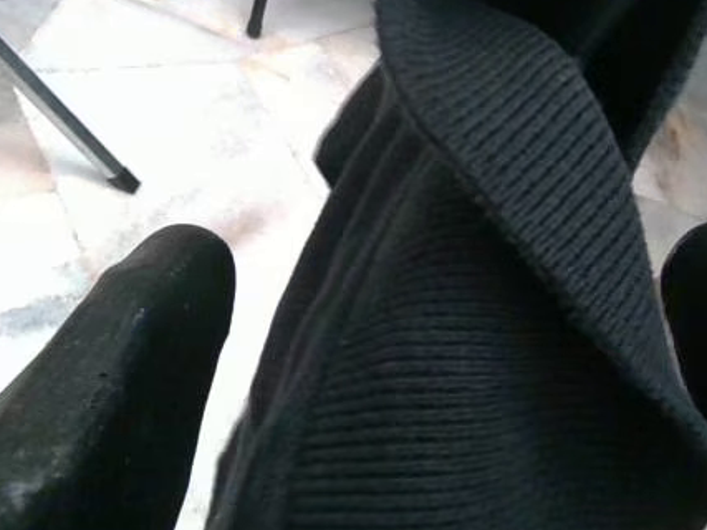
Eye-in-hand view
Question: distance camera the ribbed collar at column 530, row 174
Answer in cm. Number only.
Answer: 6.0

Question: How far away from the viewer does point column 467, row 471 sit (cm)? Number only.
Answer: 6.5

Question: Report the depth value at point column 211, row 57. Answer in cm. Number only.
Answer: 104.3

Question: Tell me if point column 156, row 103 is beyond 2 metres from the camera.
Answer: no

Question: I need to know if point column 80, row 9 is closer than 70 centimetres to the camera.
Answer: no

